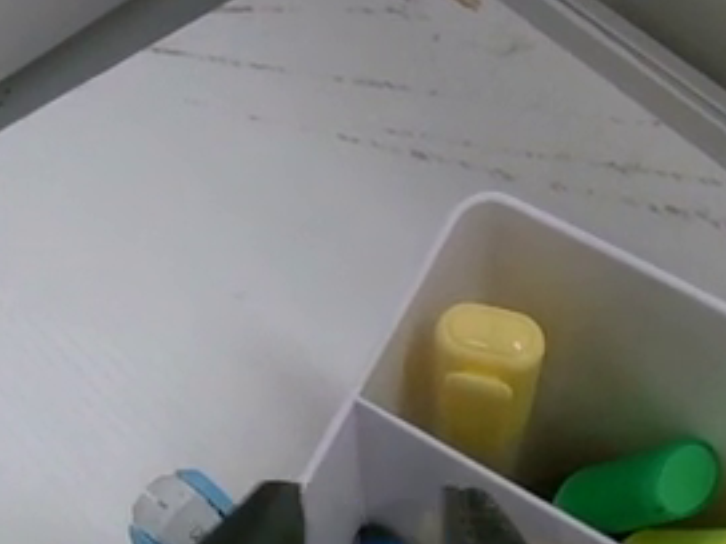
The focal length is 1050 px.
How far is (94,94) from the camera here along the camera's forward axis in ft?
1.418

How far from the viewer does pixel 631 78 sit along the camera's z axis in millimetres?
441

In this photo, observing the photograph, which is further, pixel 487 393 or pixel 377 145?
pixel 377 145

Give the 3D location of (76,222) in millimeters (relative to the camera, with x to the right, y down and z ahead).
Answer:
(-106, -17, 395)

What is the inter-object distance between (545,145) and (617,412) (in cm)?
18.7

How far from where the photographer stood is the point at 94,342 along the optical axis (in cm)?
36.4

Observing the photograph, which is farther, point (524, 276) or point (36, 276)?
point (36, 276)

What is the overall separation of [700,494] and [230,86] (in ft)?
0.894

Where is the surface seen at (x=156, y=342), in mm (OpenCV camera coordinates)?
(-71, 25, 363)

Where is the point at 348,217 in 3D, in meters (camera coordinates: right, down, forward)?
(-0.005, -0.019, 0.393)

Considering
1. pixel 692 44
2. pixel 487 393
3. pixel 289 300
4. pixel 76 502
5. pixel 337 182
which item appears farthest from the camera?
pixel 692 44

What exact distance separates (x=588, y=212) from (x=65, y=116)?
20.8 centimetres

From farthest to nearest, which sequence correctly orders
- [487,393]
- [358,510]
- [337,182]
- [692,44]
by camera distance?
[692,44] → [337,182] → [358,510] → [487,393]

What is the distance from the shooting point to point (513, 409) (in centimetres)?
22.9

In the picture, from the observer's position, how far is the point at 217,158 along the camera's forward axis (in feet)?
1.348

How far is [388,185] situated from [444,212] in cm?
2.5

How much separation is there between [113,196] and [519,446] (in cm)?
20.2

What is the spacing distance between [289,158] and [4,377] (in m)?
0.133

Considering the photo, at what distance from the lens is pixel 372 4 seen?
45.9 centimetres

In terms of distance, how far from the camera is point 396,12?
457 millimetres

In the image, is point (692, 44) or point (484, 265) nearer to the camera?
point (484, 265)

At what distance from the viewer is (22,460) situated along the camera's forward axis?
33.8 centimetres

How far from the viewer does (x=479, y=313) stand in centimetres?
22.2
